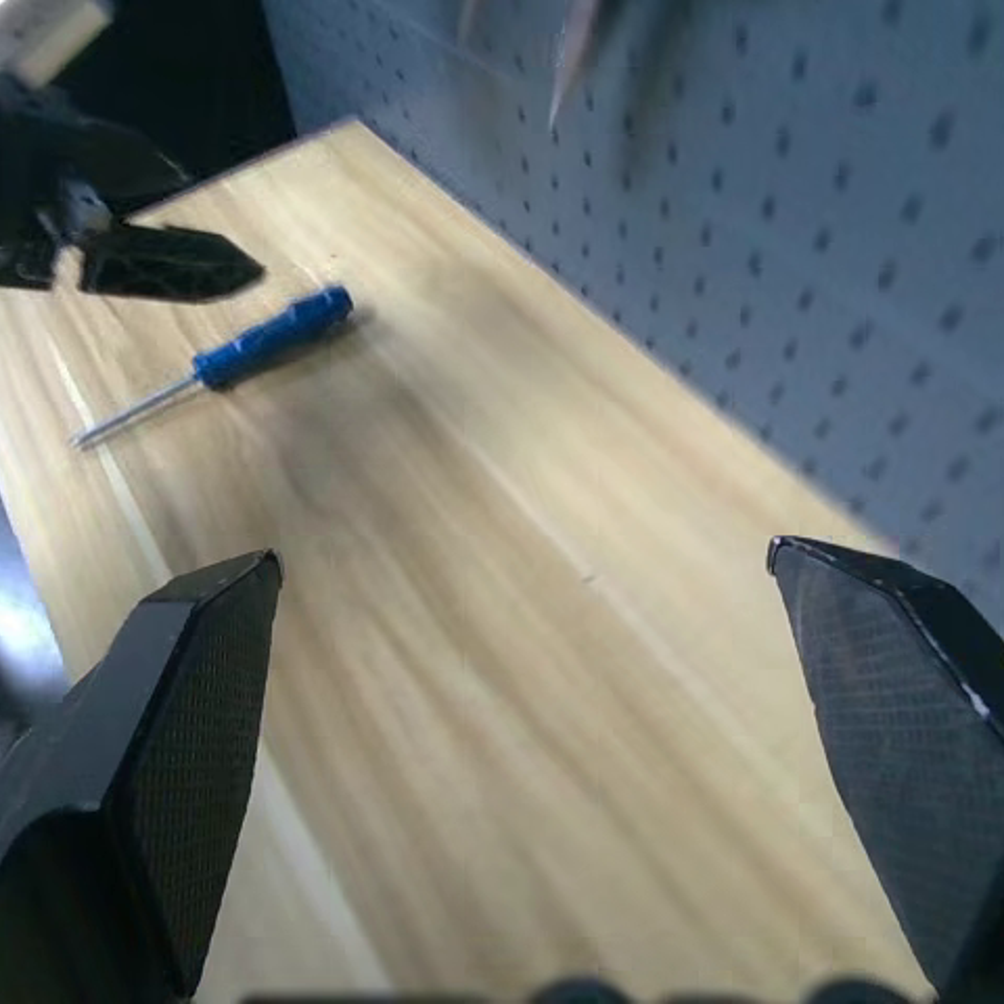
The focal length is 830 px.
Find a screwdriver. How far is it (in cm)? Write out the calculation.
Position in the image: (312, 314)
Opposite edges: (72, 443), (350, 297)
Apparent size = √((350 - 72)² + (443 - 297)²) = 314 px
Actual size ≈ 15.4 cm
Distance from the camera = focal length × actual size / apparent size = 830 × 15.4 / 314 = 40.7 cm
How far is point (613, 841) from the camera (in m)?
0.267
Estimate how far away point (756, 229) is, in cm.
28.7
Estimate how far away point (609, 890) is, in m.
0.259
